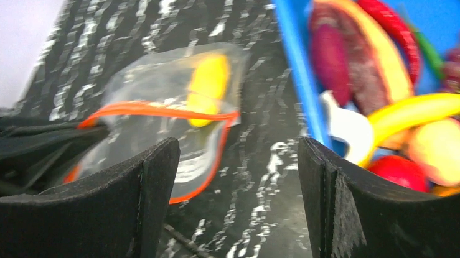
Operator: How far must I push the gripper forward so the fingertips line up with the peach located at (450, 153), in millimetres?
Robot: About 65 millimetres
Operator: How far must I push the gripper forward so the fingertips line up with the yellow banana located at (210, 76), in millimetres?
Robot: About 223 millimetres
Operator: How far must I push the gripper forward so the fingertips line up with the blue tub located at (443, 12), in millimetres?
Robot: About 258 millimetres
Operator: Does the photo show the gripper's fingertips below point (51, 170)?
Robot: No
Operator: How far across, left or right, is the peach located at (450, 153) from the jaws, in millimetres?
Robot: Right by 227 millimetres
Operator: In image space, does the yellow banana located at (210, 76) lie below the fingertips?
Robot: No
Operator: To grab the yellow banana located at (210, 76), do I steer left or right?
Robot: Left
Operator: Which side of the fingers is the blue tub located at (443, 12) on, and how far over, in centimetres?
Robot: Right by 28.0 centimetres
